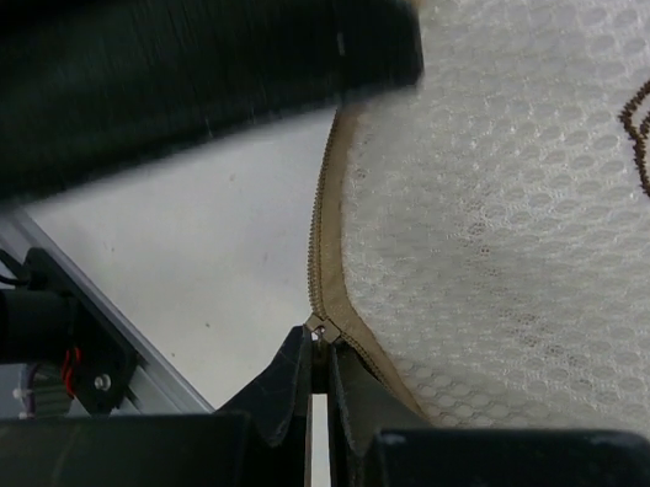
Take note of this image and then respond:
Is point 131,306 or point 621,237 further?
point 131,306

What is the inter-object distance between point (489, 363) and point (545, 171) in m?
0.047

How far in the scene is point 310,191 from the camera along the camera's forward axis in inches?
12.31

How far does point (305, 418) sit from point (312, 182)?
0.791ft

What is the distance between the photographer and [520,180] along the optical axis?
4.44 inches

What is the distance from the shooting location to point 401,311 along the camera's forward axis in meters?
0.122

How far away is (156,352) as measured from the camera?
37.4 centimetres

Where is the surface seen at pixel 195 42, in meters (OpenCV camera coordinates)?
(-0.018, -0.027, 0.067)

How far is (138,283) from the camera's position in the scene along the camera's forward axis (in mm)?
400

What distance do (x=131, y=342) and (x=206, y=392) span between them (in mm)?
95

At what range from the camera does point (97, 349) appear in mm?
398

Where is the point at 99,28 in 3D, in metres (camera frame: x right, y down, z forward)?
(-0.030, -0.029, 0.066)

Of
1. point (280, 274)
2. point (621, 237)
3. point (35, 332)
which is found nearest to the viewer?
point (621, 237)

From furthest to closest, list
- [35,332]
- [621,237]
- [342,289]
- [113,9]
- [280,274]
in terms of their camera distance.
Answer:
[35,332]
[280,274]
[342,289]
[621,237]
[113,9]

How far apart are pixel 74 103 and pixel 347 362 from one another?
0.076 metres

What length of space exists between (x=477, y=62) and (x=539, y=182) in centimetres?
3.2

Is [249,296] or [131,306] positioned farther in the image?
[131,306]

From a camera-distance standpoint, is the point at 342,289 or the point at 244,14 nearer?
the point at 244,14

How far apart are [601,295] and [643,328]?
1.1cm

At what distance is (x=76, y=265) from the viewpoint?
0.456m

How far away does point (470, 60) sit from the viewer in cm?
11.7

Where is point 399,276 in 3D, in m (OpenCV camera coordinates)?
(0.019, 0.008, 0.123)

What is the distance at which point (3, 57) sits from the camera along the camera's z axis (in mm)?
65
